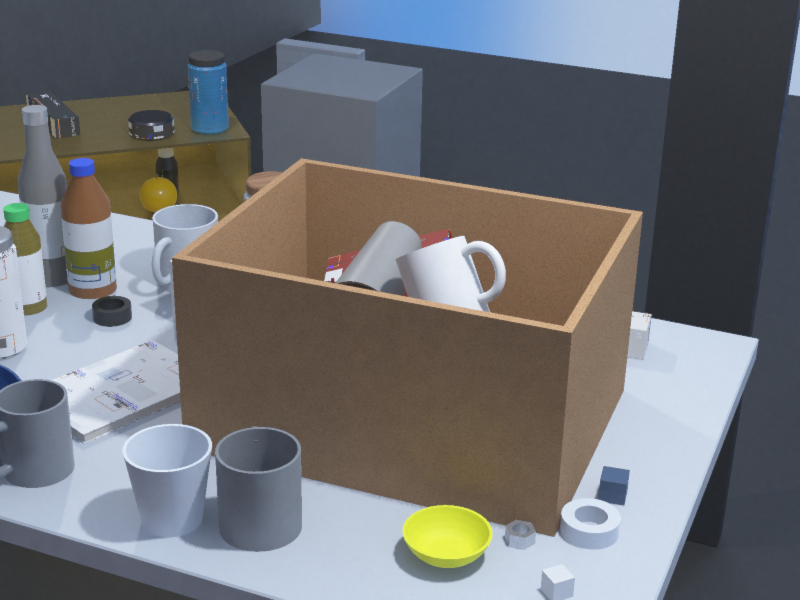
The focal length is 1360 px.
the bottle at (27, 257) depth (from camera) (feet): 5.4
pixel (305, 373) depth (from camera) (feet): 4.3
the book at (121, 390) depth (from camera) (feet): 4.9
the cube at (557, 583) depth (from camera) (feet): 3.9
